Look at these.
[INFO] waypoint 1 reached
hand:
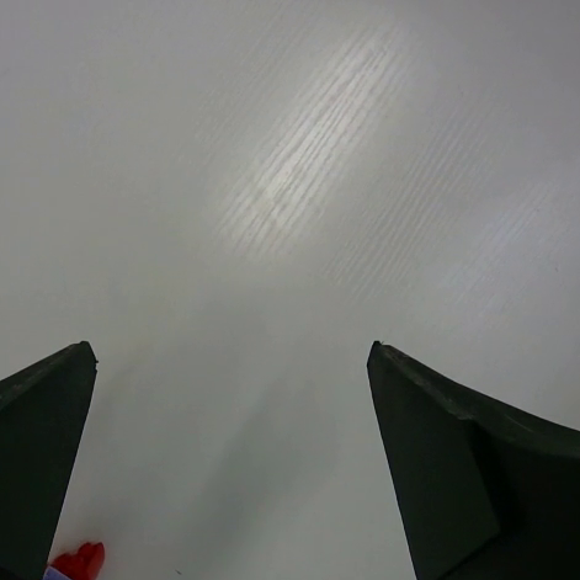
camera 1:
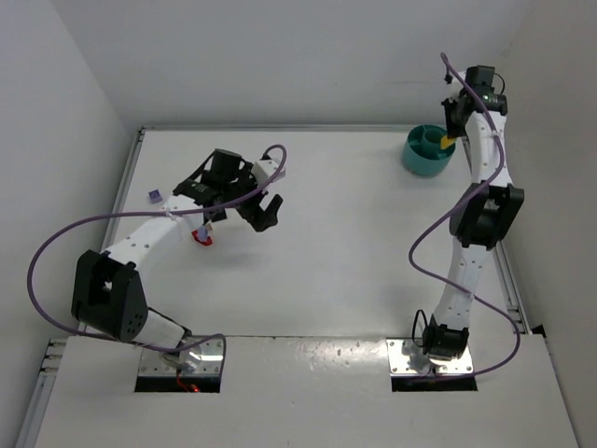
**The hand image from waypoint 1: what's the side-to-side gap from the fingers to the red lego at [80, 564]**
9.4 cm to the left

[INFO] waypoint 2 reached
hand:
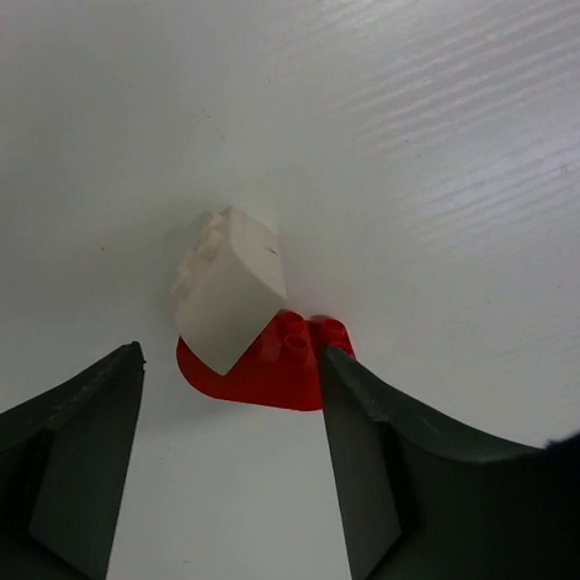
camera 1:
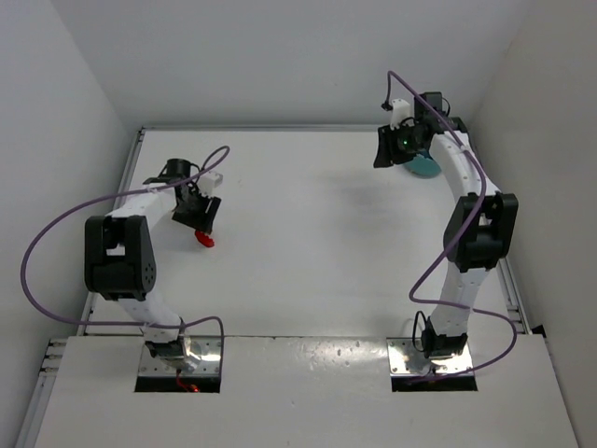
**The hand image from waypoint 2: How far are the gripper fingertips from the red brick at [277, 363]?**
Approx. 1.9 cm

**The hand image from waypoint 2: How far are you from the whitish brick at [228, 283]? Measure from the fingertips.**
Approx. 2.6 cm

